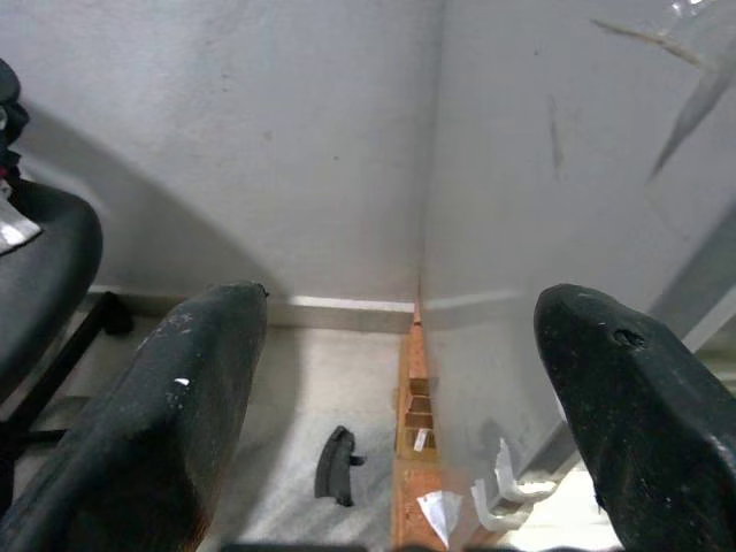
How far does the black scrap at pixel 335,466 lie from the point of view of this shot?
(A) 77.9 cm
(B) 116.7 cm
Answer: A
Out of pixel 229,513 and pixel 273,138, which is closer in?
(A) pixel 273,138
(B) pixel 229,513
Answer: A
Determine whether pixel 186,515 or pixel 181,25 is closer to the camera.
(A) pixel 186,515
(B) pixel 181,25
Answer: A
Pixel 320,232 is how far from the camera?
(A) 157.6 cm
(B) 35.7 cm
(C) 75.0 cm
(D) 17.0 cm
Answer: C
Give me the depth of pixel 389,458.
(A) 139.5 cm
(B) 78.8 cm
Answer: B
